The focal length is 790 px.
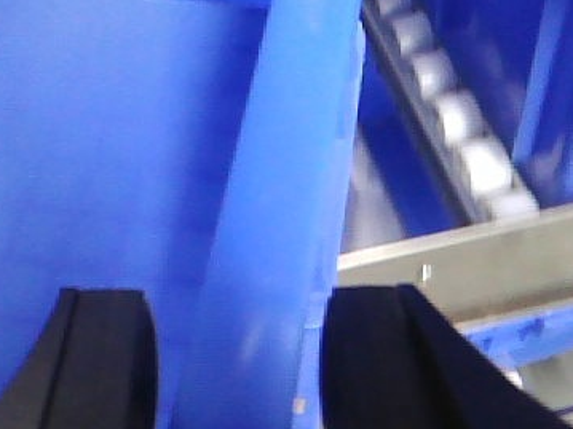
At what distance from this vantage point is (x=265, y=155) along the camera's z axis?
0.125 metres

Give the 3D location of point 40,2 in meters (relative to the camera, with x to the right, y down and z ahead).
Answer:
(-0.113, -0.098, 0.351)

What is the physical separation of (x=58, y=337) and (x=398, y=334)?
0.042 meters

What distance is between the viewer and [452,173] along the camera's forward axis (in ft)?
1.446

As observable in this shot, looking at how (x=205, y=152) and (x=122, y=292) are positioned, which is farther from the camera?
(x=205, y=152)

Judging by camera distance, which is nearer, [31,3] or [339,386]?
[339,386]

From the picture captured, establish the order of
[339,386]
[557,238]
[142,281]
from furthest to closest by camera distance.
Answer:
[557,238] > [142,281] > [339,386]

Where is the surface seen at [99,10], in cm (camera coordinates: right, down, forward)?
(-8.5, -9.3, 34.9)

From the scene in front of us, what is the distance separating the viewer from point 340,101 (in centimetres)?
13.7

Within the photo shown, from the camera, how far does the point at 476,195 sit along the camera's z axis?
425mm

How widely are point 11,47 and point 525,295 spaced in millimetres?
288

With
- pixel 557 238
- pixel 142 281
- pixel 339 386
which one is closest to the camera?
pixel 339 386

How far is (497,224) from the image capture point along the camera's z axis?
401 mm

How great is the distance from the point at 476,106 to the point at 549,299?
0.111 meters

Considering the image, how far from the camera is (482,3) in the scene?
0.407 meters

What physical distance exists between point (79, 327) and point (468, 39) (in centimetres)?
38.2

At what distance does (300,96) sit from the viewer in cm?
13.3

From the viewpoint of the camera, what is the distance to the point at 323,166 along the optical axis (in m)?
0.131

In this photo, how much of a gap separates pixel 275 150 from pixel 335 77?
2.1cm

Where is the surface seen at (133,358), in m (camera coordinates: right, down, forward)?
(-0.018, 0.017, 0.094)

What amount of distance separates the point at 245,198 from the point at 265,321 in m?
0.018

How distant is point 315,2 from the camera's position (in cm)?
14.7
